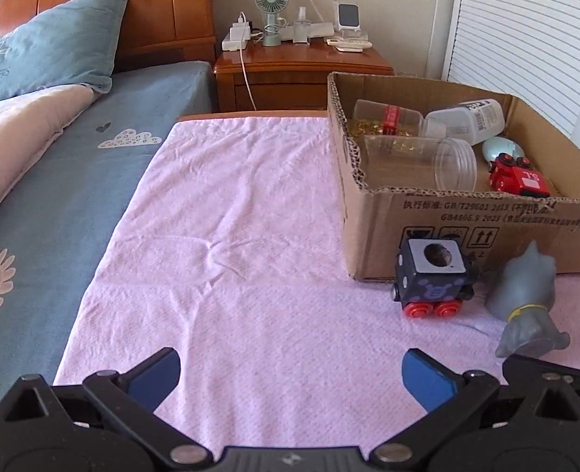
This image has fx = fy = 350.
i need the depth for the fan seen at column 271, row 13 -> 90.7cm
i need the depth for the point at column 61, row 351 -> 27.4cm
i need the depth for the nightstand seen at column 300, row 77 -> 84.3cm
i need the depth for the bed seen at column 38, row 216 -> 42.4cm
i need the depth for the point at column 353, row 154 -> 20.6cm
